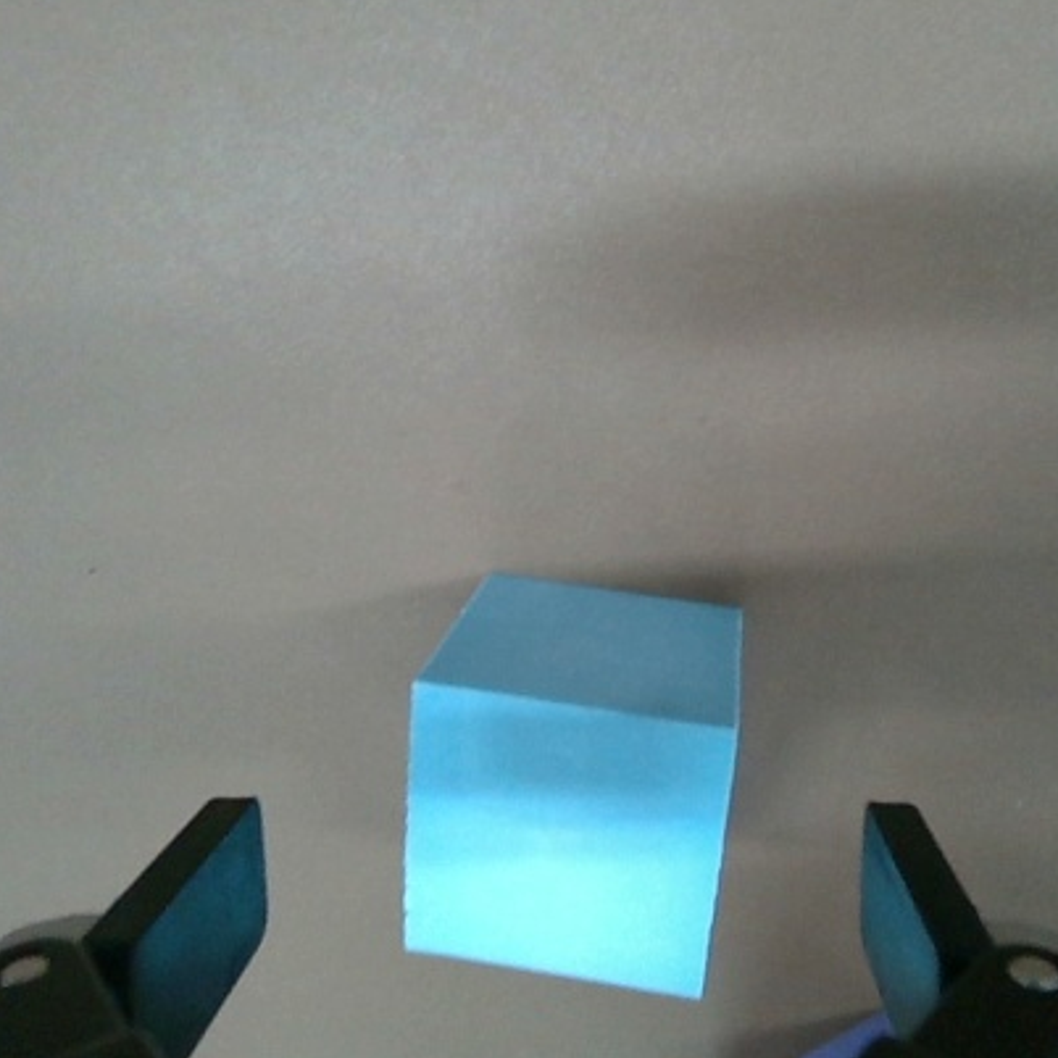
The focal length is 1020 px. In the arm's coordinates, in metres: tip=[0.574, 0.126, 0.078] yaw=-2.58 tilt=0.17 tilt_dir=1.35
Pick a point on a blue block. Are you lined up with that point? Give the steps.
Blue block: pixel (569, 819)
Spot straight below the gripper: (582, 806)
Gap right in the picture ≈ -0.003 m
Gap up in the picture ≈ -0.003 m
Picture right, in the arm's axes = (cos(yaw), sin(yaw)) = (cos(-2.58), sin(-2.58)) = (-0.846, -0.533)
Picture up, in the arm's axes = (-sin(yaw), cos(yaw)) = (0.533, -0.846)
Move = gap right × picture right + gap up × picture up = -0.003 × (-0.846, -0.533) + (-0.003) × (0.533, -0.846) = (0.001, 0.004) m
New position = tip + move = (0.574, 0.126) + (0.001, 0.004) = (0.575, 0.130) m
Length of the move = √(0.001² + 0.004²) = 0.004 m
Lined up (within 0.02 m)? 0.004 < 0.02, so yes
